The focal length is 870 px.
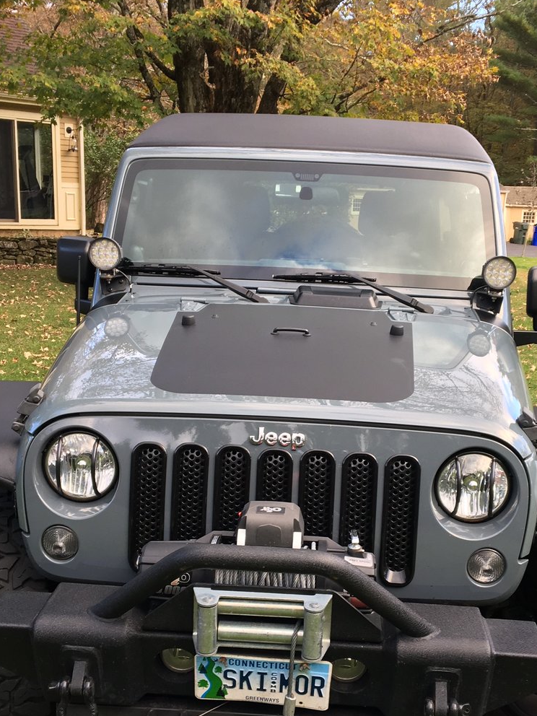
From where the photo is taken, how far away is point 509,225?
5049 centimetres

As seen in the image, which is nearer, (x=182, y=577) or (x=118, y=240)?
(x=182, y=577)

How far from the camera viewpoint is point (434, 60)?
51.5 ft

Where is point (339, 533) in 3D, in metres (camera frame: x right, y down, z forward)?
(0.20, 0.50, 2.44)

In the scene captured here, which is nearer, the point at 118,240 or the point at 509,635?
the point at 509,635

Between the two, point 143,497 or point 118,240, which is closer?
point 143,497

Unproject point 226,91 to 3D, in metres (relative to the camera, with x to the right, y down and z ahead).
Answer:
(-0.70, -4.43, 14.89)

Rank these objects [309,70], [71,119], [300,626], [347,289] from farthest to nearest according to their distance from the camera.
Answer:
[71,119] → [309,70] → [347,289] → [300,626]

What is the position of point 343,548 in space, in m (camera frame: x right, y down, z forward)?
(0.20, 0.52, 2.31)

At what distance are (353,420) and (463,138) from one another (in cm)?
230

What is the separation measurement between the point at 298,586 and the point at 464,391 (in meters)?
0.86

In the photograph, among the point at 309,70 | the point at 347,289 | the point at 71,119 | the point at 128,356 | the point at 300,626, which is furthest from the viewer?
the point at 71,119

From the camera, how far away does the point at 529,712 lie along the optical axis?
290cm

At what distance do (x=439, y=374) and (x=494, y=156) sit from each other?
5590 centimetres

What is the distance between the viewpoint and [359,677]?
2.29m

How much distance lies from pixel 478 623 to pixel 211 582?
0.72 m

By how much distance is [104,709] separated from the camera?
95.4 inches

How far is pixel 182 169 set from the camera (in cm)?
393

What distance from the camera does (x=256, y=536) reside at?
7.41 feet

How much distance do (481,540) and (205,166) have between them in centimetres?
223

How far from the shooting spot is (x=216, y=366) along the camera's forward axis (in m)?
2.73

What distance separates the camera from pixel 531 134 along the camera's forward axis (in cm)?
5453

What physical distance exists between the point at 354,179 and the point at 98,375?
1.69m
